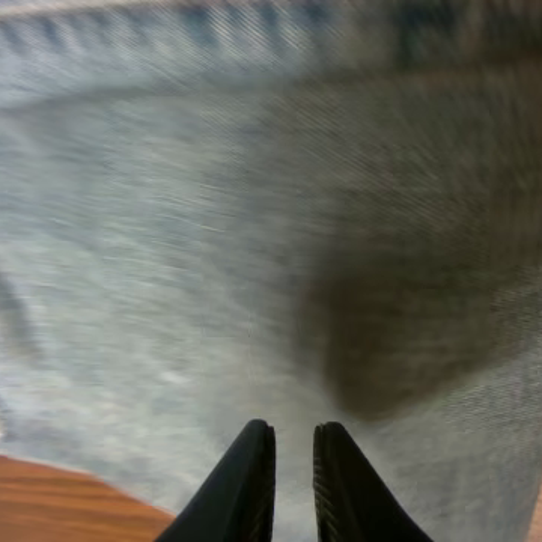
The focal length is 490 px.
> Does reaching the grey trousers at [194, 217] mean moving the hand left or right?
From what I can see, left.
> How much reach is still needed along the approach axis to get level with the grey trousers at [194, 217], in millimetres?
Approx. 60 mm.
